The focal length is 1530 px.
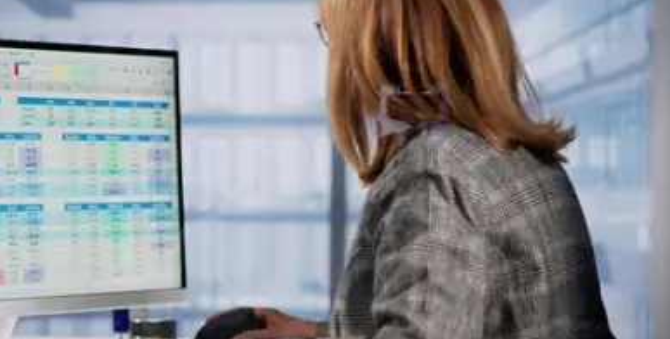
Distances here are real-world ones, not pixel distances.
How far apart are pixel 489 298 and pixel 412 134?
0.74ft

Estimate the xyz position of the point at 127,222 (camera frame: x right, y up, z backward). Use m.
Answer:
(-0.34, -0.09, -2.49)

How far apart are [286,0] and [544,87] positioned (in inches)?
36.7

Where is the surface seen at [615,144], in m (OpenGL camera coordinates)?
(0.94, 0.08, -5.17)

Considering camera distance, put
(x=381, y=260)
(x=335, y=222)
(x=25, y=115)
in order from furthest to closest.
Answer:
(x=335, y=222), (x=25, y=115), (x=381, y=260)

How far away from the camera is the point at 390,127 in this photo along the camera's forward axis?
76.7 inches

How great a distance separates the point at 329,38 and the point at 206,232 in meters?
3.33

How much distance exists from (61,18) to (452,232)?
12.1 ft

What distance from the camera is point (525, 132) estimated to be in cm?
195

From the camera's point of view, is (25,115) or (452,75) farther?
(25,115)

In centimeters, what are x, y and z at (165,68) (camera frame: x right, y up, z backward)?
(-28, 17, -252)

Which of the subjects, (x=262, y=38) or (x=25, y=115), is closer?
(x=25, y=115)

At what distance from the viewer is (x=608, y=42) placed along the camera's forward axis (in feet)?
17.2

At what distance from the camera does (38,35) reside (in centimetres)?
521

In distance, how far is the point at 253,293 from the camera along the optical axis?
5277 millimetres

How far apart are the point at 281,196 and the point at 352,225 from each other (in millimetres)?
275

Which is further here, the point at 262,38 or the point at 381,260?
the point at 262,38

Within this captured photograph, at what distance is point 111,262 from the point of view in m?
2.47

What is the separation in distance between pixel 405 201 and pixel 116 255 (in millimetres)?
806

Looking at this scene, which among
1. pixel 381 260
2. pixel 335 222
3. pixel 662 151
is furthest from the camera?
pixel 335 222

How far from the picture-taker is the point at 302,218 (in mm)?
5125

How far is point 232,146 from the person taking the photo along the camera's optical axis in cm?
523

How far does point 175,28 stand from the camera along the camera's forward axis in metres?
5.26
